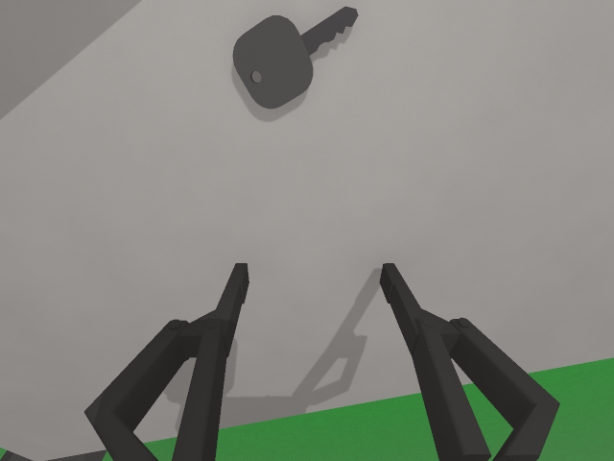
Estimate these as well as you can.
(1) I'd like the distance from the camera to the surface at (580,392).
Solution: Approx. 1.609 meters
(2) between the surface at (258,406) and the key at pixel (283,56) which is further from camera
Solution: The surface at (258,406)
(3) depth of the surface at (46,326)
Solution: Approx. 0.179 meters
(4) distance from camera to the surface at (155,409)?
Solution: Approx. 0.245 meters
